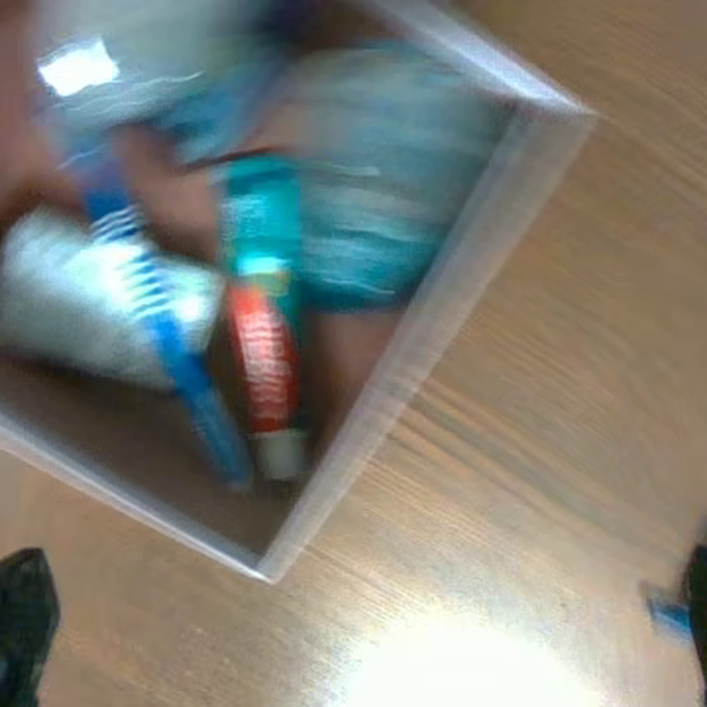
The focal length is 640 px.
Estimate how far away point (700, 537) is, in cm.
32.2
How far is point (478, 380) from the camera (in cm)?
31.1
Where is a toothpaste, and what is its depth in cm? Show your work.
Pixel: (260, 183)
Opposite edges: (260, 155), (266, 476)
Size in the image = sqrt((266 - 260)**2 + (476 - 155)**2) = 321 px
True size ~ 14.7 cm
Depth = focal length * true size / size in the image = 640 * 14.7 / 321 = 29.3 cm
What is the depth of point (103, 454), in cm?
23.8
